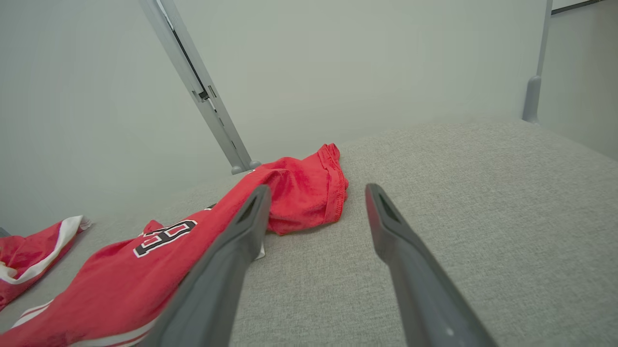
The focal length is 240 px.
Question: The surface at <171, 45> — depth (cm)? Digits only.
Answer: 62.5

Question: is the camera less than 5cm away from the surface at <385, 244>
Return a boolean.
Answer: False

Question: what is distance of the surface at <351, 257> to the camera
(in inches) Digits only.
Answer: 9.0

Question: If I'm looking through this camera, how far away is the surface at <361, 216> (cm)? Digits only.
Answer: 26.7

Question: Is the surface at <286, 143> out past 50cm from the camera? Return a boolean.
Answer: True

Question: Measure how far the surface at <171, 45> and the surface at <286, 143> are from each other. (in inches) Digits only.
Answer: 16.3

